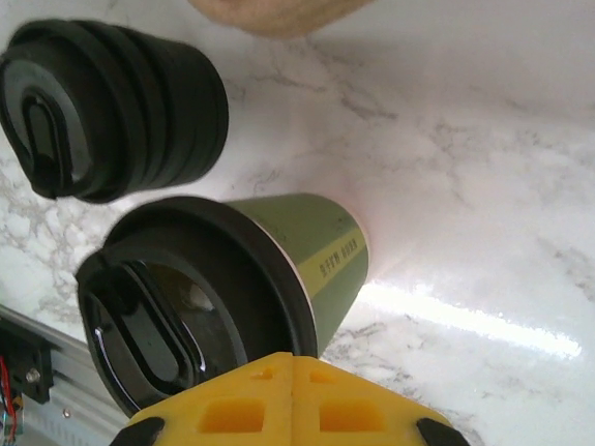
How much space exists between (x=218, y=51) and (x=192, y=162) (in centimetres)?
6.8

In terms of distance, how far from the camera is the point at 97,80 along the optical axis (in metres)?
0.171

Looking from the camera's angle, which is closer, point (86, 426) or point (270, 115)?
point (270, 115)

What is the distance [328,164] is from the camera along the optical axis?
8.55 inches

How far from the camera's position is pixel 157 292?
0.118 m

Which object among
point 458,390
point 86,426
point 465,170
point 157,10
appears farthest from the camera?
point 86,426

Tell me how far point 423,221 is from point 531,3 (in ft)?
0.330

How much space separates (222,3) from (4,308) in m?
0.422

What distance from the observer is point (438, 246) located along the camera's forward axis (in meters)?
0.200

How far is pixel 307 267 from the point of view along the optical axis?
5.10 inches

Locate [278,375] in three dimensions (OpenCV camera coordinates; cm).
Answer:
(-0.4, 3.0, 7.9)

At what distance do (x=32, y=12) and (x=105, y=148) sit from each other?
21.1 centimetres

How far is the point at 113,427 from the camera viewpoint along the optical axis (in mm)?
364

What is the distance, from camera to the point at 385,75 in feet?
0.637

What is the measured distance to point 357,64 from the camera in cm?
19.9

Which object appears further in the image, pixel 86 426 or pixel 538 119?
pixel 86 426

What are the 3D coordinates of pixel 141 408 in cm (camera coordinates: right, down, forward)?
(-5.1, 6.0, 13.1)

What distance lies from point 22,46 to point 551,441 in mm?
300

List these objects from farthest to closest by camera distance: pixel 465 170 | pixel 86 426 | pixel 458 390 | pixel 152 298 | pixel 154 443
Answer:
1. pixel 86 426
2. pixel 458 390
3. pixel 465 170
4. pixel 152 298
5. pixel 154 443

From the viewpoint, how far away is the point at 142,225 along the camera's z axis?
129mm

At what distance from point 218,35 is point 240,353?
0.191m

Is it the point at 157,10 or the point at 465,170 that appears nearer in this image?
the point at 465,170

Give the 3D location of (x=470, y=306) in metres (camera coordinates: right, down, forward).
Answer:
(0.084, 0.041, 0.199)
